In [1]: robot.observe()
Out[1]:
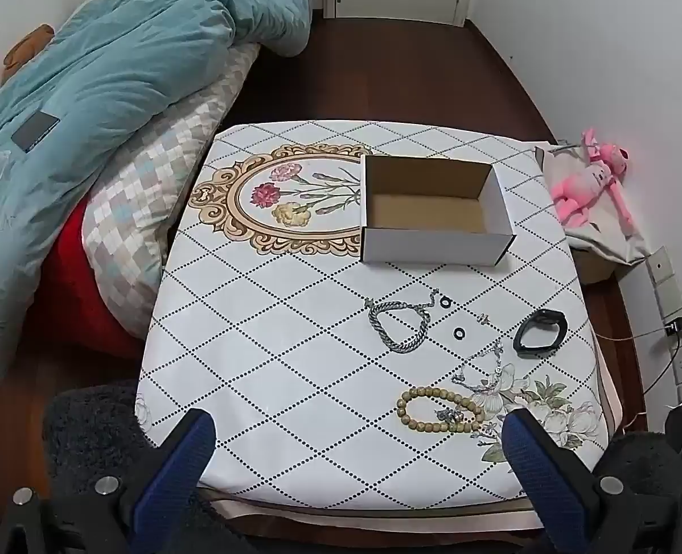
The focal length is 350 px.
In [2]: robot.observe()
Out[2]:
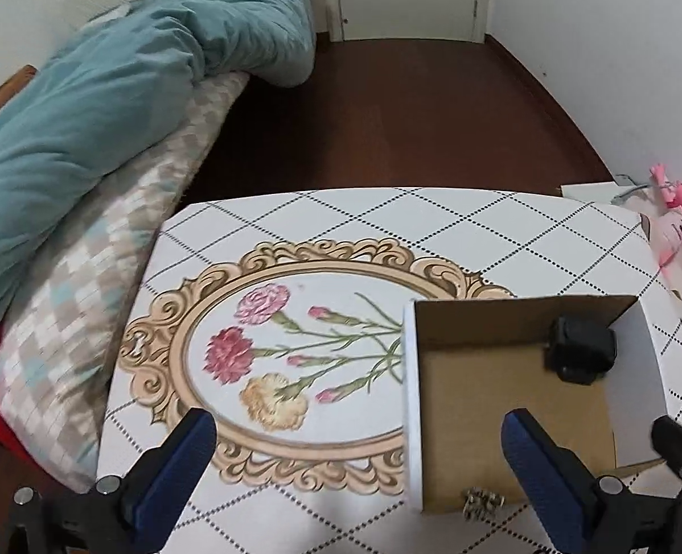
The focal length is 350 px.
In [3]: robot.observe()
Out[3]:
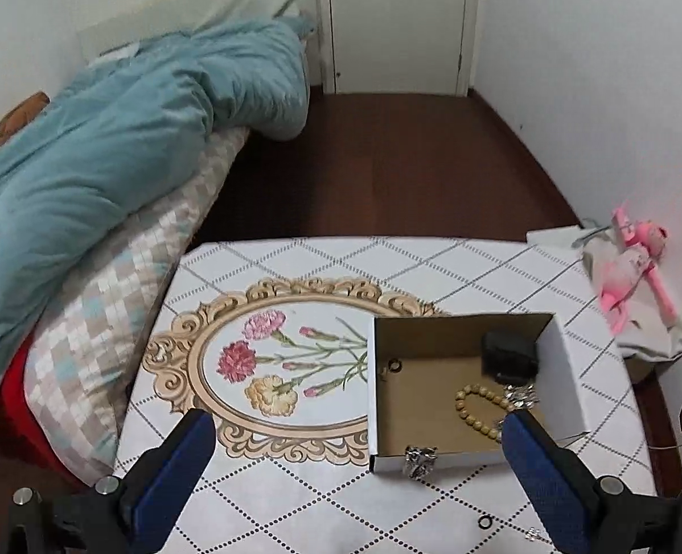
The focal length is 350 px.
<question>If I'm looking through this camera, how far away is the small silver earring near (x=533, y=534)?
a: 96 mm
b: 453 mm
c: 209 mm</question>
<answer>c</answer>
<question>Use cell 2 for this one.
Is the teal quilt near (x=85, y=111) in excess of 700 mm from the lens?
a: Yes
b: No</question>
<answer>b</answer>
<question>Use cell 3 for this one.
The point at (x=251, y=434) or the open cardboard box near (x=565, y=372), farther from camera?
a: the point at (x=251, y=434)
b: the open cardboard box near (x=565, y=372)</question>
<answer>a</answer>
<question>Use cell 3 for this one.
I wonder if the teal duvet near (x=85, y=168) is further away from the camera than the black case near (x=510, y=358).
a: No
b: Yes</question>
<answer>b</answer>
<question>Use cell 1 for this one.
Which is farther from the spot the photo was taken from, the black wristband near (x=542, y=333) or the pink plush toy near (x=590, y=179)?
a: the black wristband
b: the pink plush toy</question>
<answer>b</answer>
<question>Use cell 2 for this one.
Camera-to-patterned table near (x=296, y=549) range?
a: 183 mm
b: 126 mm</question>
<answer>a</answer>
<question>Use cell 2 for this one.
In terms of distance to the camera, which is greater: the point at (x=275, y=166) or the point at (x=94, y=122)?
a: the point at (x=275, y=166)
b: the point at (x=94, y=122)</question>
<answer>a</answer>
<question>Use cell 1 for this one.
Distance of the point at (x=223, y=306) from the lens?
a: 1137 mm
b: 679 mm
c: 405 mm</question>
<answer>c</answer>
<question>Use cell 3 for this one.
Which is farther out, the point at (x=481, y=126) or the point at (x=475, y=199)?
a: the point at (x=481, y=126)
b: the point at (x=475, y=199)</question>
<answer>a</answer>
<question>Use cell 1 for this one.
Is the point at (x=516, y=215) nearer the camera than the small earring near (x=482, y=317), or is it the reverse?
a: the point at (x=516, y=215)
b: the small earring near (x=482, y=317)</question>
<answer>b</answer>
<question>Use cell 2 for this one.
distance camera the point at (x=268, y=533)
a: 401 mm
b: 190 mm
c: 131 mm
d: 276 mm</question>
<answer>b</answer>
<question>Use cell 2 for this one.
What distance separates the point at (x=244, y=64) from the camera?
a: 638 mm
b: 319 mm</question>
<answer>a</answer>
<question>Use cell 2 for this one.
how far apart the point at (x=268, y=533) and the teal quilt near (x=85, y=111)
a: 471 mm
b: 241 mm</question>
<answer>a</answer>
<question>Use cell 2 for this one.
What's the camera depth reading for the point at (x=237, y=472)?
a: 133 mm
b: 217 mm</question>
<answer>b</answer>
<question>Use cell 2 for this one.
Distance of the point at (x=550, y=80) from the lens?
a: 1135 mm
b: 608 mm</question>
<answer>a</answer>
